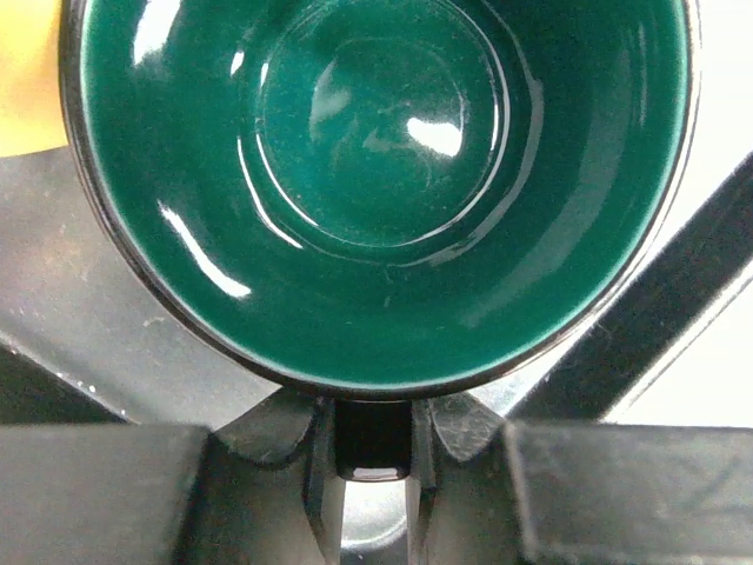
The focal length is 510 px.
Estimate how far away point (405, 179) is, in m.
0.149
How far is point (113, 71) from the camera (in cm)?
8.9
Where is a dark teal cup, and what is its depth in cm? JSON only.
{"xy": [380, 170], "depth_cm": 14.9}
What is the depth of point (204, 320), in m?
0.089
